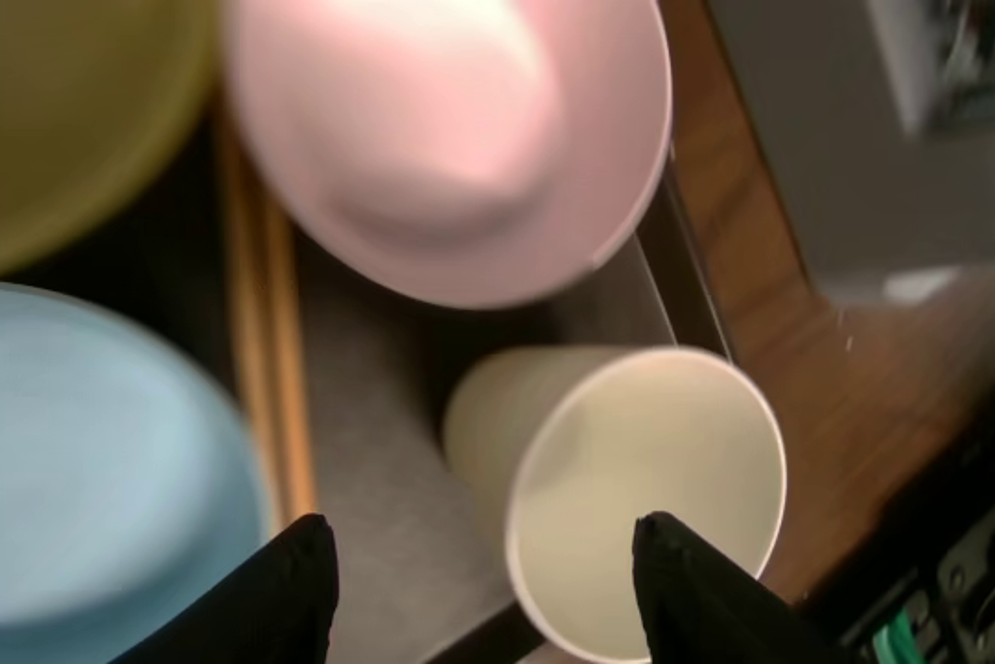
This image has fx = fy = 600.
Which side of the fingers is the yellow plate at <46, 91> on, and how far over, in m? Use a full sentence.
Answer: The left/right displacement of the yellow plate at <46, 91> relative to the tool tip is 0.12m left.
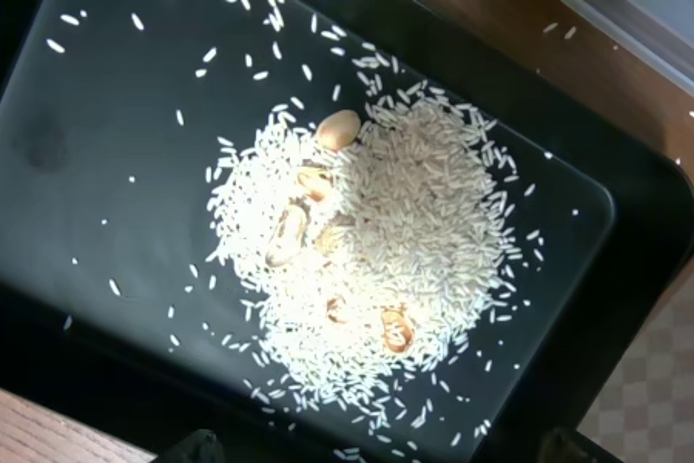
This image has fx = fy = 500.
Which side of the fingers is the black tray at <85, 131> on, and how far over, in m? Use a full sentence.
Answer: The left/right displacement of the black tray at <85, 131> relative to the tool tip is 0.12m left.
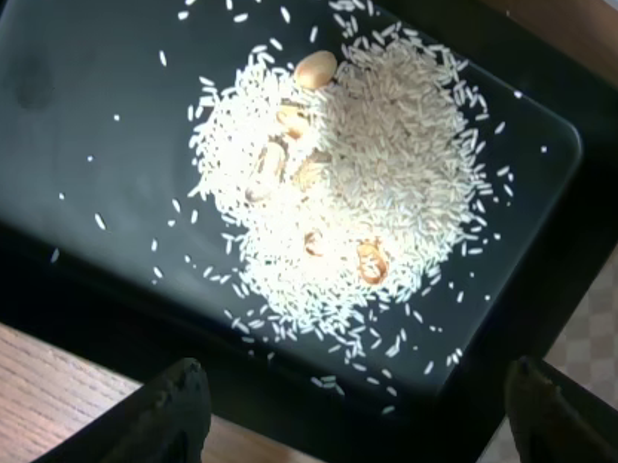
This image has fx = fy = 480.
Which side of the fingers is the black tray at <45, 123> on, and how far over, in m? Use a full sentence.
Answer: The left/right displacement of the black tray at <45, 123> relative to the tool tip is 0.13m left.
